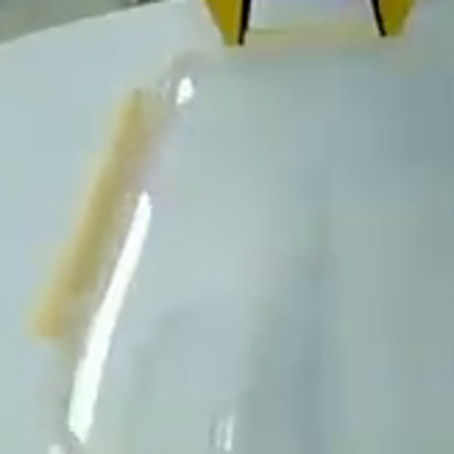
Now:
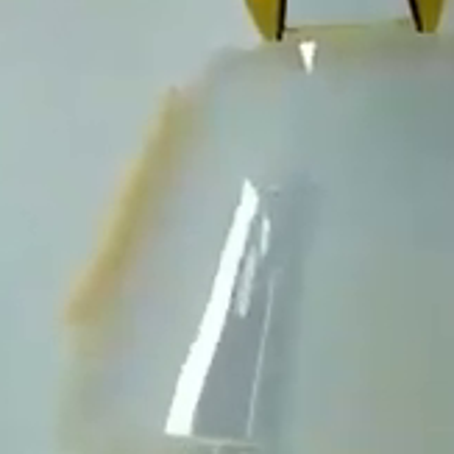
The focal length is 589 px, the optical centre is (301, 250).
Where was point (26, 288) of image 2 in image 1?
out of view
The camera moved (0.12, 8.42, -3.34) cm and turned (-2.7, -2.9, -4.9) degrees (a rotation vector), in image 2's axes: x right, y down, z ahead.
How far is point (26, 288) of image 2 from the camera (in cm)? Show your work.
In image 1: out of view, so can't triangulate
Depth ≈ 28.5 cm
